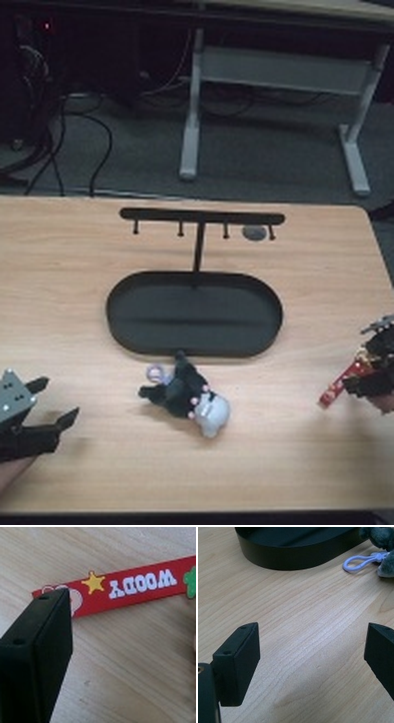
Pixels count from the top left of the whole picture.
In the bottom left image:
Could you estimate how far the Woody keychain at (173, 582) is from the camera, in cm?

Close to 14.5 centimetres.

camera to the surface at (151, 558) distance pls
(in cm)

It's about 15.2 centimetres away.

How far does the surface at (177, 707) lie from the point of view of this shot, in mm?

I'd estimate 153 millimetres.

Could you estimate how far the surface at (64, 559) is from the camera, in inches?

6.2 inches.

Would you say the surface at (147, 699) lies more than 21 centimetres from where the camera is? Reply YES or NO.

NO

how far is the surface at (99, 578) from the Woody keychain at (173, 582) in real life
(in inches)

About 1.4 inches, straight-line.

